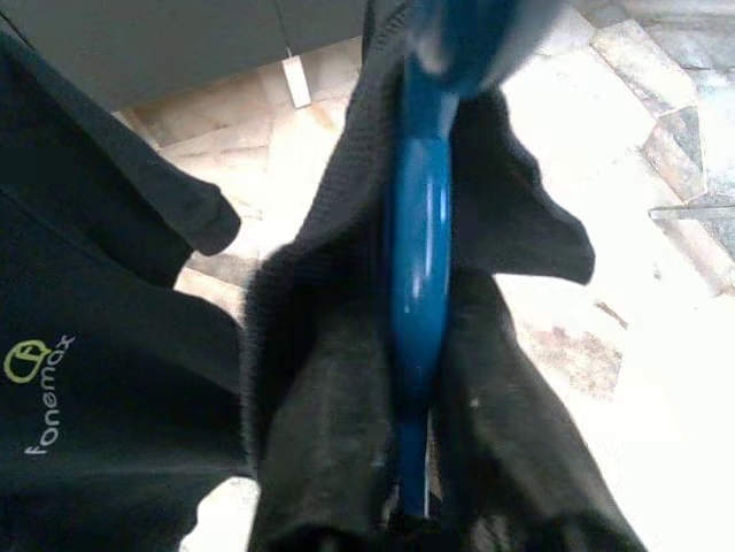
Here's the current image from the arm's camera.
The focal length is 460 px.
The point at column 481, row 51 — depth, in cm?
around 6.2 cm

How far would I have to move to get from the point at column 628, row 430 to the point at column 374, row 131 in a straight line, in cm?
around 80.6 cm

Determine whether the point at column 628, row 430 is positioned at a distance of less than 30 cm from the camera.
no

